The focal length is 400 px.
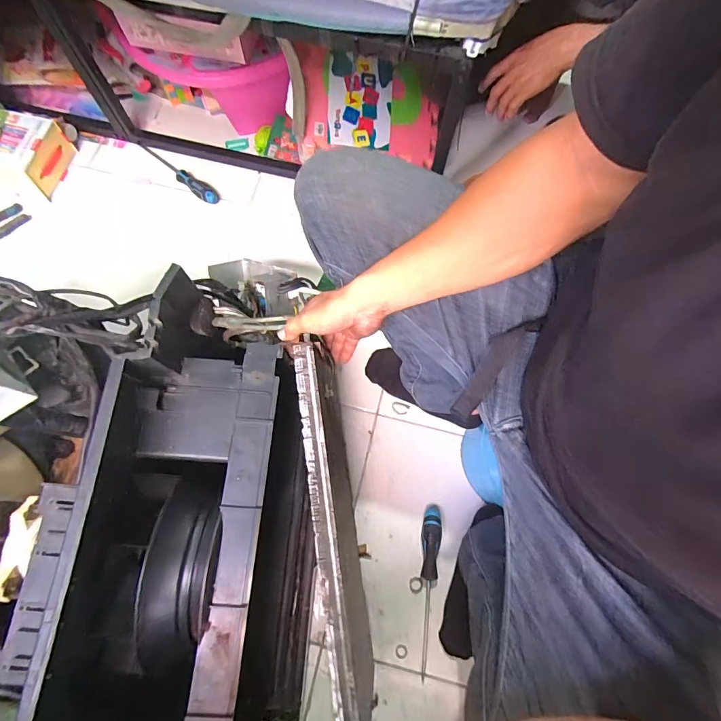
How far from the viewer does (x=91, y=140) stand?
0.955 meters

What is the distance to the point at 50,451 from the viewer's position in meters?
0.720

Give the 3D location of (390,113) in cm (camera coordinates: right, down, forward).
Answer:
(6.3, -51.3, 82.8)

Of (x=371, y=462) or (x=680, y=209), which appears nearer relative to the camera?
(x=680, y=209)

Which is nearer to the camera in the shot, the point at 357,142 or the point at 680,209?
the point at 680,209

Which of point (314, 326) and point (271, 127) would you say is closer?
point (314, 326)

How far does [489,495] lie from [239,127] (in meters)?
0.987

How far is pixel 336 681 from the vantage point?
44.0cm

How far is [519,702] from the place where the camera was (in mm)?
360

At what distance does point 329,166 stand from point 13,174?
2.698 feet

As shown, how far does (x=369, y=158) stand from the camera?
18.38 inches

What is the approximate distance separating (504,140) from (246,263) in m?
0.690

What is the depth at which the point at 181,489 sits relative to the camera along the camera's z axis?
499mm

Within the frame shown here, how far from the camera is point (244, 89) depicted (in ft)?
2.774

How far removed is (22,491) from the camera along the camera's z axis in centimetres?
65.8

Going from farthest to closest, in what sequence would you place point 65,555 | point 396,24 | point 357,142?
point 357,142
point 396,24
point 65,555

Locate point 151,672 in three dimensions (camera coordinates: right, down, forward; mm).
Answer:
(-229, 340, 436)

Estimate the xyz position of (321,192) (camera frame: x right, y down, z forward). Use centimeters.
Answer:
(-4.5, -19.3, 45.9)

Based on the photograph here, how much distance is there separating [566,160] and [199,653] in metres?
0.580

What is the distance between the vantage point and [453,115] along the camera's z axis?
0.876 m

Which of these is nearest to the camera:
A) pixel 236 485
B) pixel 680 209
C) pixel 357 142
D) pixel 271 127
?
pixel 680 209

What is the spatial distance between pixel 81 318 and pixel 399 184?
1.275 feet

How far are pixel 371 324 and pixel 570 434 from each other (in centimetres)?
23.9
